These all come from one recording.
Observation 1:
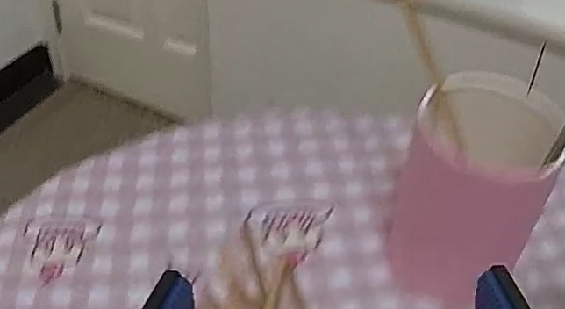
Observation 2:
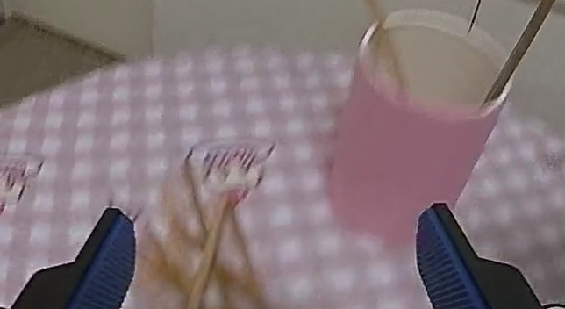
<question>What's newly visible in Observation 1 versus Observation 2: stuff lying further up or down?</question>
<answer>Up</answer>
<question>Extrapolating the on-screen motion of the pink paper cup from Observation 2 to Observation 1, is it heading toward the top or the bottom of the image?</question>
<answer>The bottom</answer>
